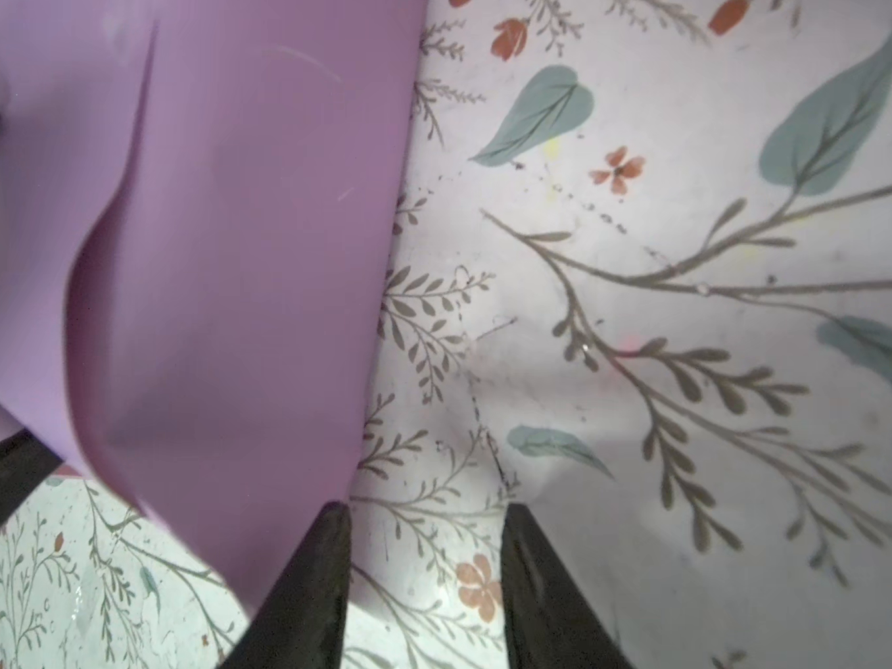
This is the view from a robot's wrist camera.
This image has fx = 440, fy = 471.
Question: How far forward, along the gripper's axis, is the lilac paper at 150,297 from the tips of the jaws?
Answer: The lilac paper at 150,297 is 1.0 cm ahead.

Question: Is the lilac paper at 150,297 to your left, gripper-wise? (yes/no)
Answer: yes

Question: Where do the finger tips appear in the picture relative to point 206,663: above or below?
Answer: The finger tips appear above point 206,663 in the picture.

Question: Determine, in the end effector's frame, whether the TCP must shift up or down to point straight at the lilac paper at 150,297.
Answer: Move up.

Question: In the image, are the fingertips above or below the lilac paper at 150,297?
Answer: The fingertips appear below the lilac paper at 150,297 in the image.

